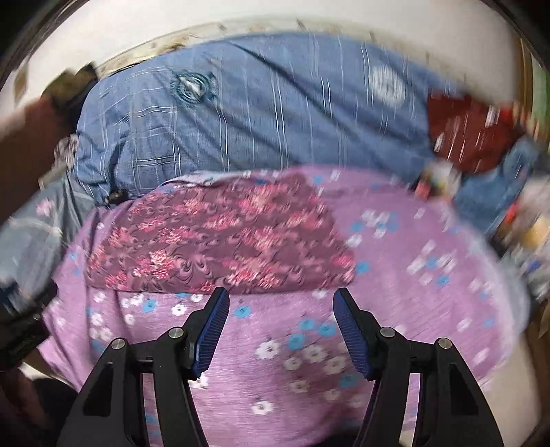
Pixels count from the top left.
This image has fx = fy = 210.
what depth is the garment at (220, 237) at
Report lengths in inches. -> Roughly 12.8 inches.
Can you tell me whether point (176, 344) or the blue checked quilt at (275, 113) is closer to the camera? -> Point (176, 344), it seems.
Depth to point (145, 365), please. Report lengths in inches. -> Maybe 2.3 inches.
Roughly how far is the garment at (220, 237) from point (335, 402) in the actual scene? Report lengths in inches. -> Around 11.1 inches, point to point.
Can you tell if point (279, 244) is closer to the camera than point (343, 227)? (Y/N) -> Y.
